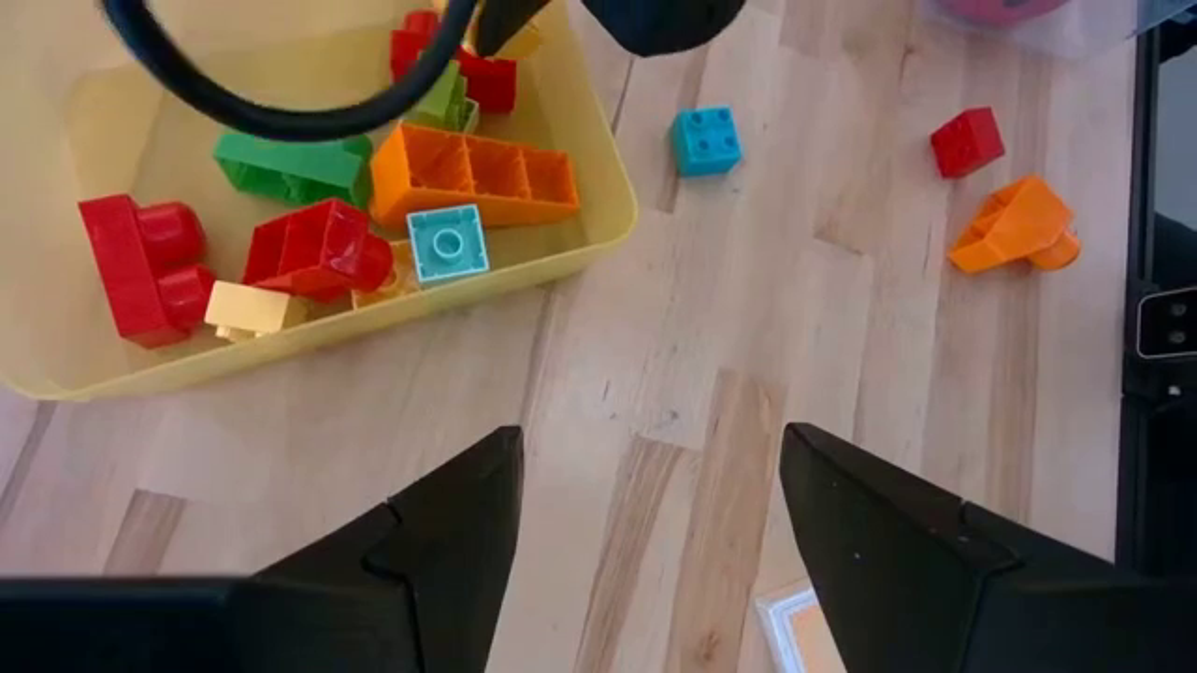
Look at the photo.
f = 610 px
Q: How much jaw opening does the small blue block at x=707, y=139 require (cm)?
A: 3.9cm
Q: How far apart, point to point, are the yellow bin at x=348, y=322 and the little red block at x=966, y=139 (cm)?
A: 37.4cm
